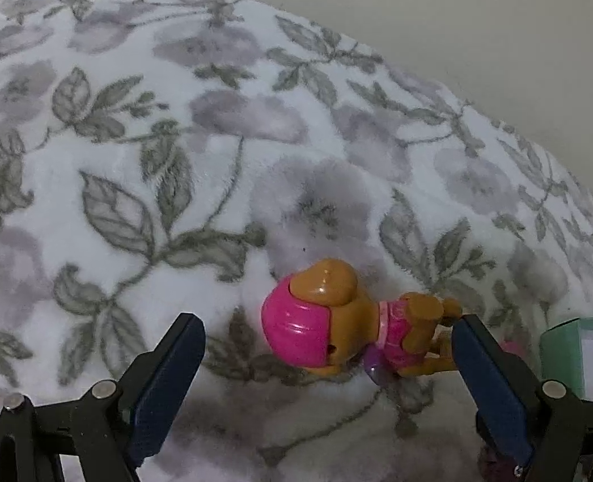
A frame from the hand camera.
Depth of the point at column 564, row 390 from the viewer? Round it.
It's roughly 0.06 meters from the lens.
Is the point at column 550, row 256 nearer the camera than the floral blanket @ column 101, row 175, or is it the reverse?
That's the floral blanket @ column 101, row 175.
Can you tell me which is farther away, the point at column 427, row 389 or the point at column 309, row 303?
The more distant is the point at column 427, row 389.
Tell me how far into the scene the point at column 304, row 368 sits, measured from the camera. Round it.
0.13 meters from the camera.
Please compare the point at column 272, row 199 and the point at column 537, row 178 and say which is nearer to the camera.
The point at column 272, row 199 is closer to the camera.
